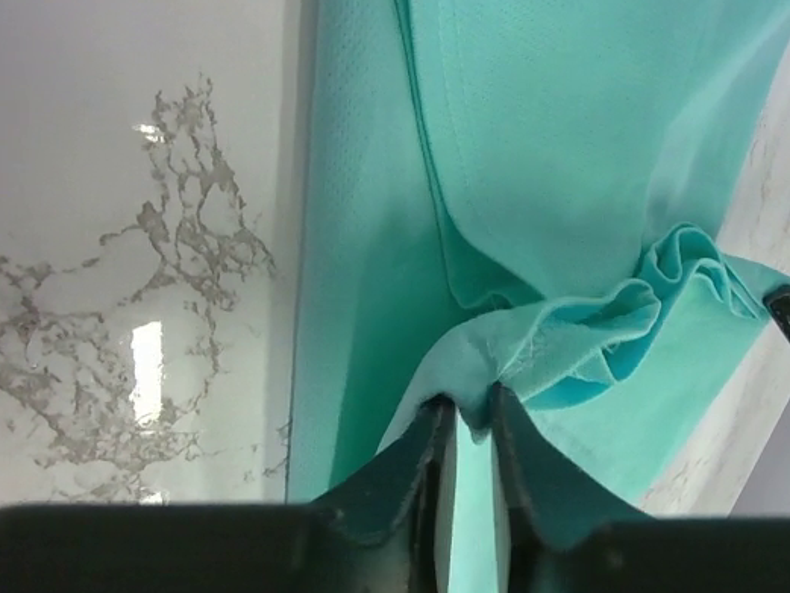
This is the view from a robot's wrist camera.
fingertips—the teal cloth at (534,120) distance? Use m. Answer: Estimated at 0.087m.
